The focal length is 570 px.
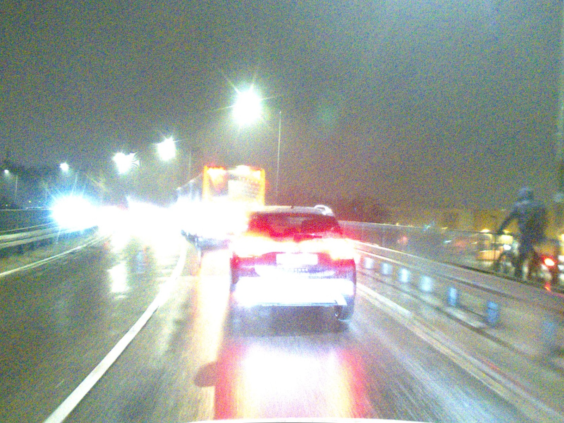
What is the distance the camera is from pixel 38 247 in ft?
59.4

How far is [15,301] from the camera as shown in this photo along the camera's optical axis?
9665 millimetres

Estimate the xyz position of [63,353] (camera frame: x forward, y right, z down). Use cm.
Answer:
(619, -236, 146)

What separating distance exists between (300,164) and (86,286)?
6.31 meters

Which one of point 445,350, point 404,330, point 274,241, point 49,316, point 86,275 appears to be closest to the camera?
point 445,350

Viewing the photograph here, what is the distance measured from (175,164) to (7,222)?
50.8 metres

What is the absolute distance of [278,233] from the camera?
6.91 m

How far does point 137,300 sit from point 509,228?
653 cm

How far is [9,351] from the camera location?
6196mm

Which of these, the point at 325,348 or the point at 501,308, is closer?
the point at 325,348

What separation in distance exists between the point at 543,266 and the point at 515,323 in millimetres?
2361

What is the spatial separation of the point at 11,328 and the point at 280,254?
372 centimetres

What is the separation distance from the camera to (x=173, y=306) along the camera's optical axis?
29.8 ft

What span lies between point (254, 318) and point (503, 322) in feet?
10.7

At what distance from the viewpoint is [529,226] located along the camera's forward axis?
9.54 metres

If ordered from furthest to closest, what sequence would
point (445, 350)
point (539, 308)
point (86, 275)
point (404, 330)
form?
point (86, 275)
point (404, 330)
point (445, 350)
point (539, 308)

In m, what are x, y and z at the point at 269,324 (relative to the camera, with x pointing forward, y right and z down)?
(6.93, -0.15, 1.31)

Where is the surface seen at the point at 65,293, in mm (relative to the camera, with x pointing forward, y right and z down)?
(10448, -3952, 1428)

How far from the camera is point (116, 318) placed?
8.13 m

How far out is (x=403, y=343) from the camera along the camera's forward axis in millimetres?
6634

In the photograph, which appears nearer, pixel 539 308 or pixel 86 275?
pixel 539 308

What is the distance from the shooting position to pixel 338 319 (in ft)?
22.9

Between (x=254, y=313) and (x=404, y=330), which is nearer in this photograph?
(x=254, y=313)
